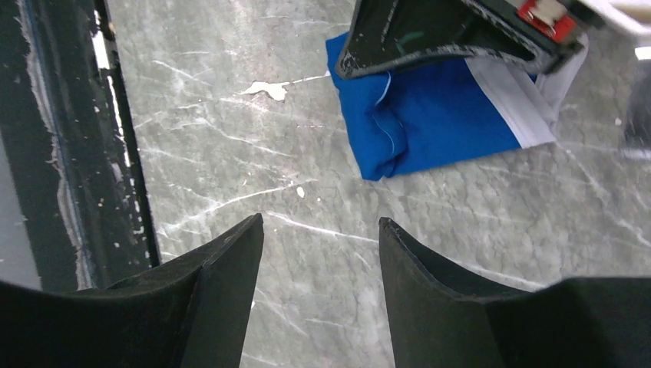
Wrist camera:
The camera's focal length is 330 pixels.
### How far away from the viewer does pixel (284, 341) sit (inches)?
11.0 inches from the camera.

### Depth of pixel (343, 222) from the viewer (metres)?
It's roughly 0.261 metres from the lens.

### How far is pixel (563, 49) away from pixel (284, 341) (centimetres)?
Somewhere around 27.3 centimetres.

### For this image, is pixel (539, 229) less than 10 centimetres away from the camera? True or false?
False.

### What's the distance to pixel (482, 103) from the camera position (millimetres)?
I'd estimate 212 millimetres.

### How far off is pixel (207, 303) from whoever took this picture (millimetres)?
85 millimetres or so.

